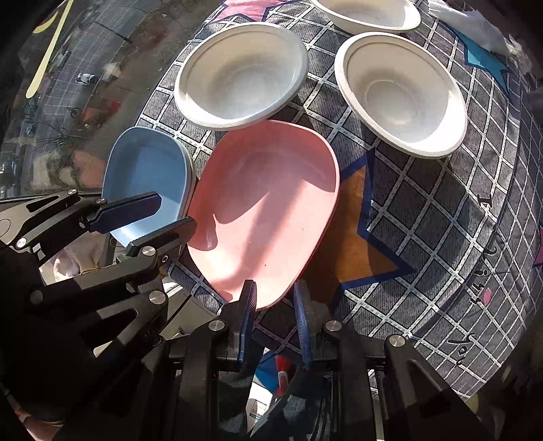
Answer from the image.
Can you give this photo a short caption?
Gripper over a pink dish among bowls
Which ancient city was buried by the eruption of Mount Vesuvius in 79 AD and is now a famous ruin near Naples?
Pompeii
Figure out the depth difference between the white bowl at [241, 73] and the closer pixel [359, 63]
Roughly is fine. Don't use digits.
Three centimetres.
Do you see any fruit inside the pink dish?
No, the pink dish is empty.
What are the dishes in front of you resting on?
A dark patterned cloth with stars
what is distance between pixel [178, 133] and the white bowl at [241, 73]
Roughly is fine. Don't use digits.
Ten centimetres.
